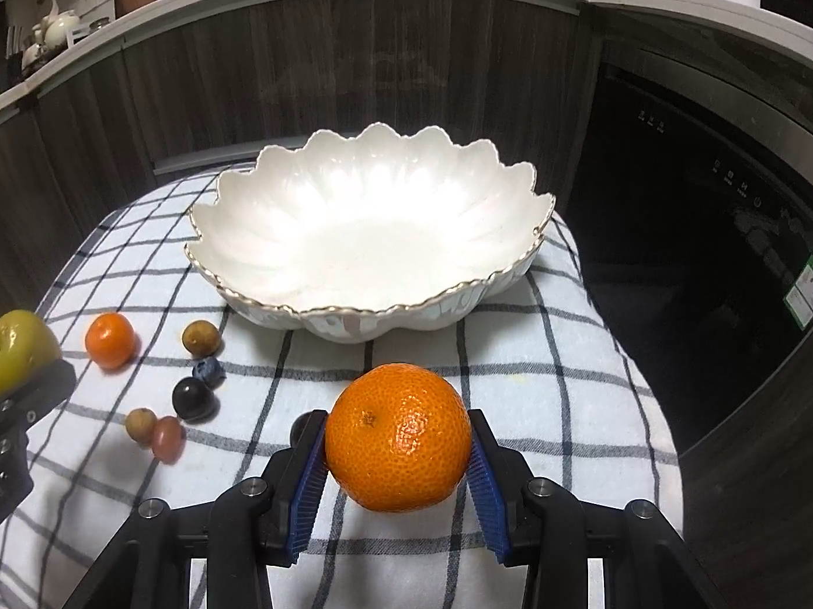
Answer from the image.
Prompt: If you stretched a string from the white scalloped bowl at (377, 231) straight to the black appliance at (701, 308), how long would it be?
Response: 43.7 cm

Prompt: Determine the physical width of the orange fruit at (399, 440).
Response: 4.1 cm

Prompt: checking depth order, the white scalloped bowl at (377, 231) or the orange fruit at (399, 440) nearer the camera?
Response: The orange fruit

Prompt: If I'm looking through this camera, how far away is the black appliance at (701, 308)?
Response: 35.9 cm

